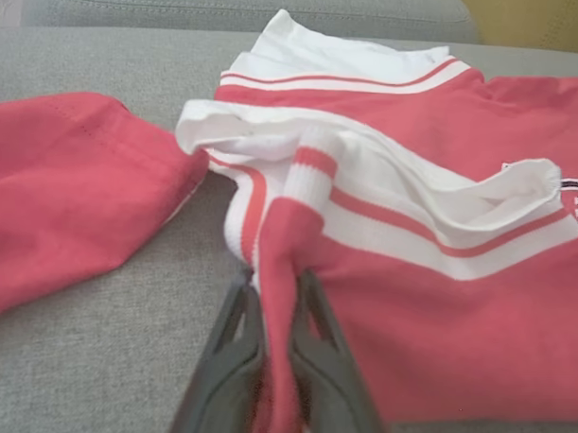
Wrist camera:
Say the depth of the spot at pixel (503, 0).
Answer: about 0.642 m
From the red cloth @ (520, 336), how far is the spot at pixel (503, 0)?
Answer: about 0.632 m
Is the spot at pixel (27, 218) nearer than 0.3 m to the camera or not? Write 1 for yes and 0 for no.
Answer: 1
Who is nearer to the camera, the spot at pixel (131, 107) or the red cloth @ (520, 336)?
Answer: the red cloth @ (520, 336)
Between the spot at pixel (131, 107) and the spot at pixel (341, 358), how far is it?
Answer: about 0.210 m
